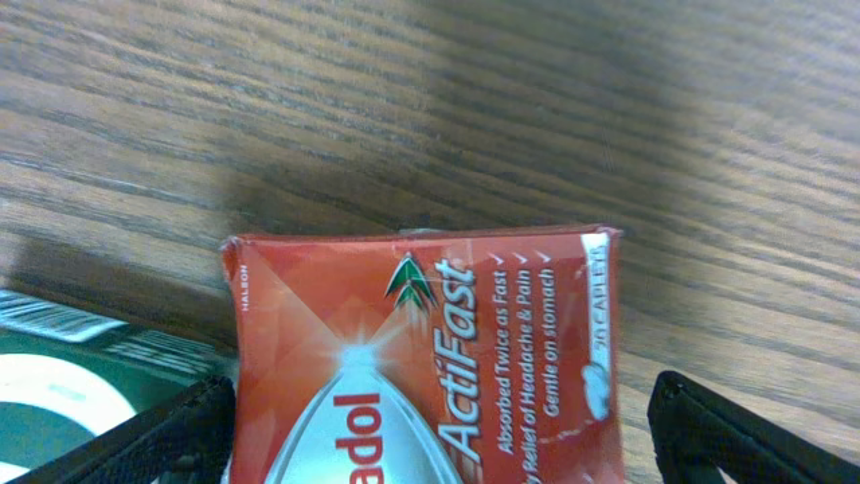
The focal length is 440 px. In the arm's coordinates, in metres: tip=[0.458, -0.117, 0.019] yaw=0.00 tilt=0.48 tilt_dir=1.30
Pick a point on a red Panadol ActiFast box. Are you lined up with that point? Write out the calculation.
Red Panadol ActiFast box: at (423, 338)
Spot straight below the gripper: (428, 398)
Offset right in the image ≈ -0.002 m
Offset up in the image ≈ 0.015 m
Image right, in the arm's axes = (cos(yaw), sin(yaw)) = (cos(0.00), sin(0.00)) = (1.000, 0.000)
Image up, in the arm's axes = (-sin(yaw), cos(yaw)) = (0.000, 1.000)
Move = offset right × image right + offset up × image up = -0.002 × (1.000, 0.000) + 0.015 × (0.000, 1.000) = (-0.002, 0.015) m
New position = tip + move = (0.458, -0.117) + (-0.002, 0.015) = (0.456, -0.102) m
Distance to move = √((-0.002)² + 0.015²) = 0.015 m
Lined up (within 0.02 m)? 0.015 < 0.02, so yes
